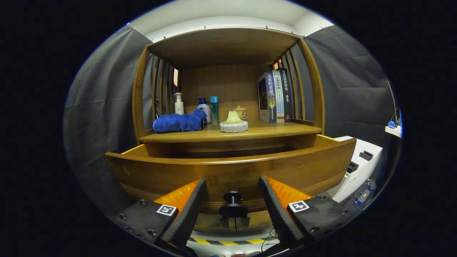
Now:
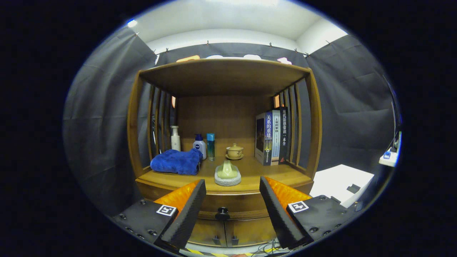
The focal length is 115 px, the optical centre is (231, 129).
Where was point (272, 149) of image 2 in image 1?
[276, 105]
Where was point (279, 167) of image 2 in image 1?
[285, 124]
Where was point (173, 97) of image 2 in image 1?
[176, 69]
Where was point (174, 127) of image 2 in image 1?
[178, 94]
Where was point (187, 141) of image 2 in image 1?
[191, 108]
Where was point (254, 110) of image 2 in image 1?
[254, 76]
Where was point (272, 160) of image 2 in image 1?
[278, 116]
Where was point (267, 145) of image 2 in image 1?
[271, 101]
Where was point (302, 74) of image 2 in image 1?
[294, 40]
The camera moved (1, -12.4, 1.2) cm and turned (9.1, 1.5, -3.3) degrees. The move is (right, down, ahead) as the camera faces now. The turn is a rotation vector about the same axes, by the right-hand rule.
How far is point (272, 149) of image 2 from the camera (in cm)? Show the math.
Same point in image 1: (276, 105)
Lens distortion: too large to triangulate
Estimated depth ≈ 44.4 cm
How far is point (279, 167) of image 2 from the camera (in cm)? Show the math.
Same point in image 1: (285, 124)
Lens distortion: too large to triangulate
Estimated depth ≈ 41.8 cm
